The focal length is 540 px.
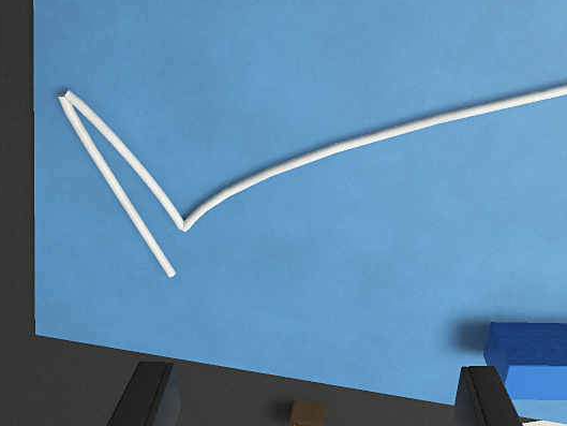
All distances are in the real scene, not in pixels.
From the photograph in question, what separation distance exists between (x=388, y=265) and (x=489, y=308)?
9.9cm

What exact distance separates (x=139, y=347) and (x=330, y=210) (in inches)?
8.44

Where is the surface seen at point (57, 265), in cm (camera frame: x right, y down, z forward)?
(-17.9, 4.2, 44.4)

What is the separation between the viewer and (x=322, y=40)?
0.344 meters

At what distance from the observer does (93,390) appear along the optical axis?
1.700 ft

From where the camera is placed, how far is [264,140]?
38.1cm

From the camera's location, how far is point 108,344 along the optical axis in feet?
1.591

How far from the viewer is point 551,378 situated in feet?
1.353

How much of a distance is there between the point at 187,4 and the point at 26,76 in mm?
122

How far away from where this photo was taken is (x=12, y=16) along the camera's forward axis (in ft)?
1.155

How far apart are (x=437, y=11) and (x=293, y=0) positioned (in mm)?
91

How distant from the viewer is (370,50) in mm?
345

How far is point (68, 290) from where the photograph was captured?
0.456 meters

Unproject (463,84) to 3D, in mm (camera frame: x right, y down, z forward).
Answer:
(121, -87, 352)
